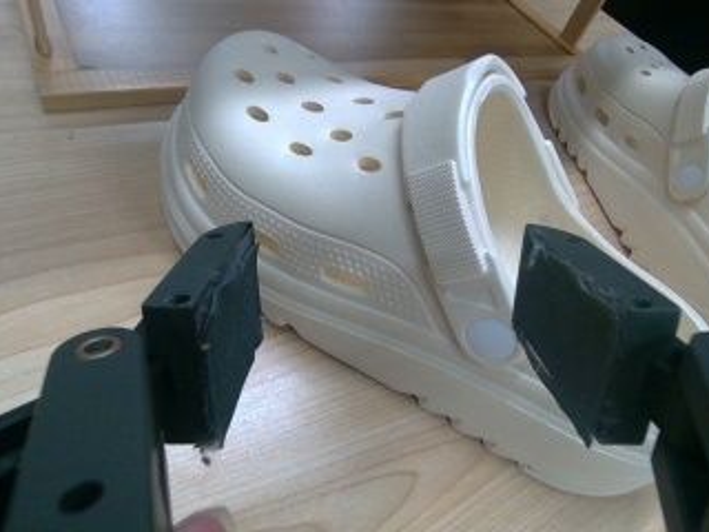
Operator: whats closer to the camera the point at (x=572, y=331) or the point at (x=9, y=105)
Robot: The point at (x=572, y=331).
Operator: whats closer to the camera the point at (x=32, y=36) or the point at (x=601, y=200)
Robot: The point at (x=32, y=36).
Operator: whats closer to the camera the point at (x=461, y=43) or the point at (x=187, y=442)
Robot: The point at (x=187, y=442).
Operator: Can you estimate how far the point at (x=603, y=111) is from the point at (x=32, y=36)?
Robot: 13.9 in.
Operator: Report the point-to-point distance between the point at (x=9, y=105) and the point at (x=187, y=442).
Robot: 9.3 in.
